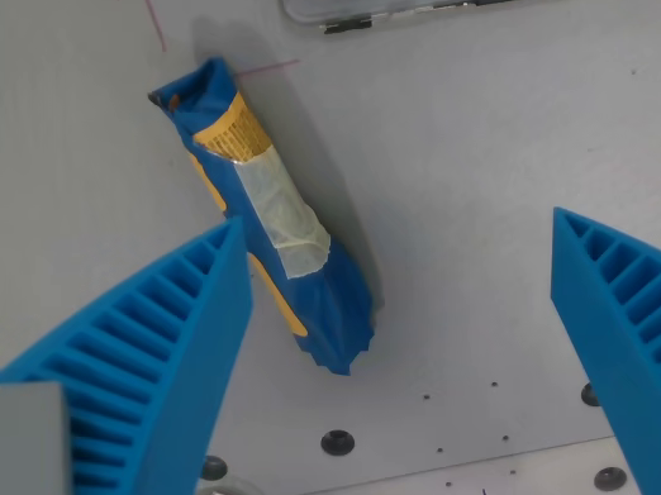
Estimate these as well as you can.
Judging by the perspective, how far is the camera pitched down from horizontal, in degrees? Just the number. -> 64
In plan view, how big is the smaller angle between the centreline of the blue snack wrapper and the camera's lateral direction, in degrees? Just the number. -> 66
